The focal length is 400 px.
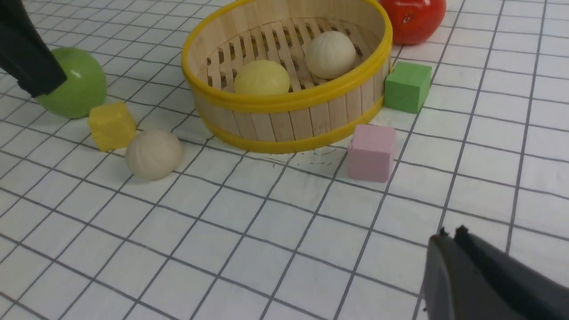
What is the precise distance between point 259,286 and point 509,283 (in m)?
0.24

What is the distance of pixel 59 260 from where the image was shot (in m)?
0.35

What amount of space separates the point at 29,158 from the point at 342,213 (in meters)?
0.35

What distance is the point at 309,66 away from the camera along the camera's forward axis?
414 mm

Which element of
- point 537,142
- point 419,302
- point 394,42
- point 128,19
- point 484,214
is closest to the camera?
point 419,302

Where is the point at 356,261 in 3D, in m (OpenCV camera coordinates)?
(0.048, 0.071, 0.303)

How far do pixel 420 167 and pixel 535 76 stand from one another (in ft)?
0.58

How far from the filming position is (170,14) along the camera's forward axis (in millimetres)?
646

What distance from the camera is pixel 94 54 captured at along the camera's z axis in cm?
59.3

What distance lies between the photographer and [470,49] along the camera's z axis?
18.26 inches

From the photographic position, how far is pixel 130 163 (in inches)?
14.98

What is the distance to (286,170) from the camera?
1.238 feet

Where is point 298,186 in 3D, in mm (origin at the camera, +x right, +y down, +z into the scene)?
(5, 18, 362)

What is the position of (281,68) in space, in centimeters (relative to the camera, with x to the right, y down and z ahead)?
(-1.2, -9.8, 39.9)

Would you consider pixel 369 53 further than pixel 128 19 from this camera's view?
No

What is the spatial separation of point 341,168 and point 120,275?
0.678 feet

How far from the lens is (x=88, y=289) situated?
0.32 meters

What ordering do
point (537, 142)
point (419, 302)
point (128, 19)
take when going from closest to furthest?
point (419, 302) → point (537, 142) → point (128, 19)

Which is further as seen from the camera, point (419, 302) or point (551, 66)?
point (551, 66)

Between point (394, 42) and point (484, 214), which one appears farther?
point (394, 42)

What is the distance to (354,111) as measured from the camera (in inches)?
15.04

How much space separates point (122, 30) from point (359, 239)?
524 mm

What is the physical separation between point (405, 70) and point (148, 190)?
0.908ft
